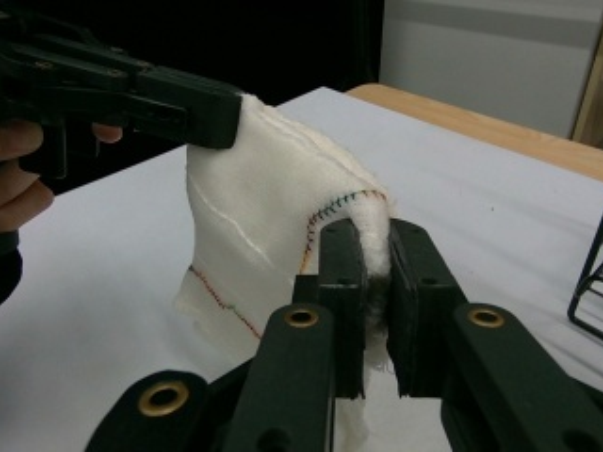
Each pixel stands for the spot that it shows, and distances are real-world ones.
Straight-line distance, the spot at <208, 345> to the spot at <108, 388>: 6.5cm.
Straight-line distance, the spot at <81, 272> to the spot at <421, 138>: 36.5cm.
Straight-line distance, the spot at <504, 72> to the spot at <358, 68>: 51.3cm.
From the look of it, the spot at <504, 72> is 137.2cm from the camera.
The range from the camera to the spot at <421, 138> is 46.0cm.
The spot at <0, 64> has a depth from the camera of 14.4cm.
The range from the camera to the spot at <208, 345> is 28.1cm.
